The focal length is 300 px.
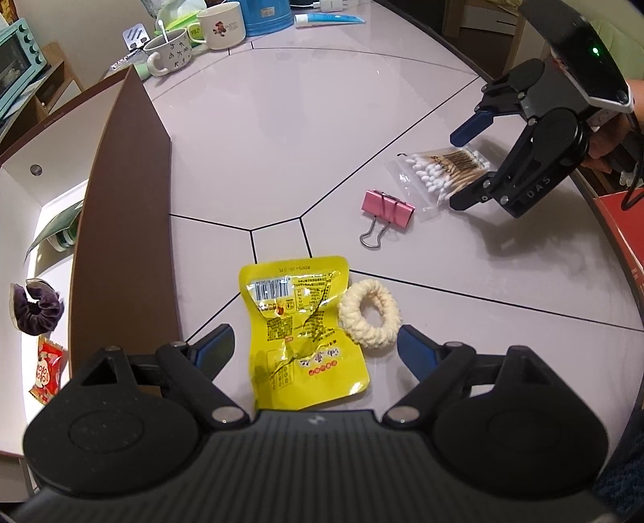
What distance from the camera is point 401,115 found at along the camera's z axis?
0.313 metres

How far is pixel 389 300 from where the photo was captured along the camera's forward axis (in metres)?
0.200

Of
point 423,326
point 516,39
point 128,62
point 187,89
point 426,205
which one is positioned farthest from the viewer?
point 516,39

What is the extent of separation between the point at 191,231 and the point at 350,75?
0.298 meters

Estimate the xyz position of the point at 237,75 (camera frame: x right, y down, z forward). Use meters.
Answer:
(-0.120, -0.275, 0.385)

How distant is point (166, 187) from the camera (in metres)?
0.277

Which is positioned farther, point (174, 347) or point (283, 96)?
point (283, 96)

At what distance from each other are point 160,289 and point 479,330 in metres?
0.243

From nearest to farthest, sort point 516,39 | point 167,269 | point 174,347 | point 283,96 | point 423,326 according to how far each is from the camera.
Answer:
point 174,347 → point 423,326 → point 167,269 → point 283,96 → point 516,39

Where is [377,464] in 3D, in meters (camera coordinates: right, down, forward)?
(0.011, 0.039, 0.045)

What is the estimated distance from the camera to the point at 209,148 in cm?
30.9

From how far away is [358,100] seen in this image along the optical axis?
330 mm

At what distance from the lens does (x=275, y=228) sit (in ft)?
0.829

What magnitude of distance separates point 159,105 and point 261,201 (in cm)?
28.4

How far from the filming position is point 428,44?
41.4 cm

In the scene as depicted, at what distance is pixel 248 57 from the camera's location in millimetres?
414

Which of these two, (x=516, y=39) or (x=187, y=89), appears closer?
(x=187, y=89)

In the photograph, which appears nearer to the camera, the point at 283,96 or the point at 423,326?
the point at 423,326

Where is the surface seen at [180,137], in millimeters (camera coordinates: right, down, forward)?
(-168, -148, 325)

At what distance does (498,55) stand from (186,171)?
2824 mm

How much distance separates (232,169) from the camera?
29.0 centimetres

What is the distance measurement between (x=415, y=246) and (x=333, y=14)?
0.533 metres

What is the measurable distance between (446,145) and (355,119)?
0.105 metres
